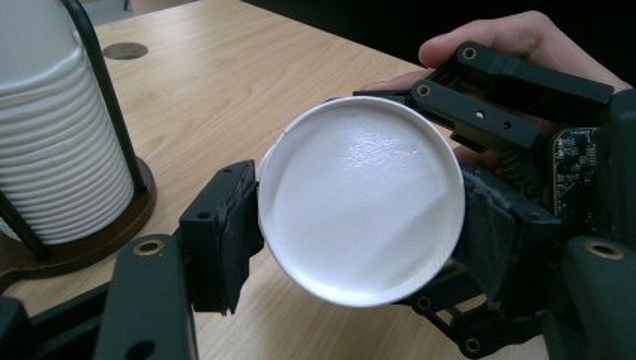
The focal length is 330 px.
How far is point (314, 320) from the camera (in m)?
0.188
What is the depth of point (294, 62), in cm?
42.0
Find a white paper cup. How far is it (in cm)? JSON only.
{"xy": [360, 183], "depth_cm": 9.1}
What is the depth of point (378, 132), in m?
0.091
